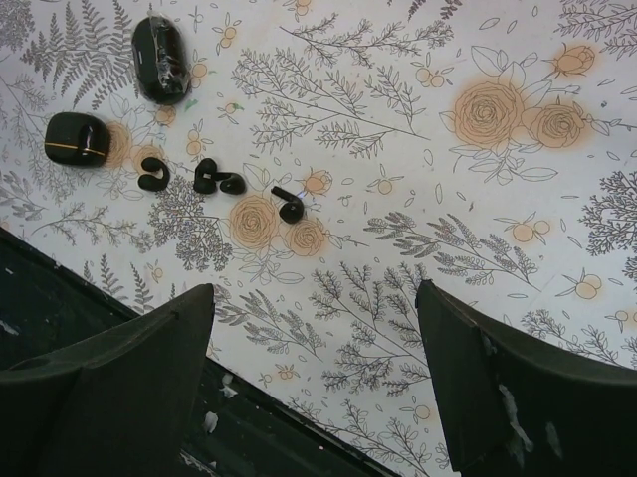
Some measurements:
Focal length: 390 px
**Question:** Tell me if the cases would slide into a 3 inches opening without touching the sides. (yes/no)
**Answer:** Yes

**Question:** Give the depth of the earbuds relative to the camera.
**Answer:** Close to 11.0 inches.

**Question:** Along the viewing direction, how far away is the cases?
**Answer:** Looks like 12.1 inches.

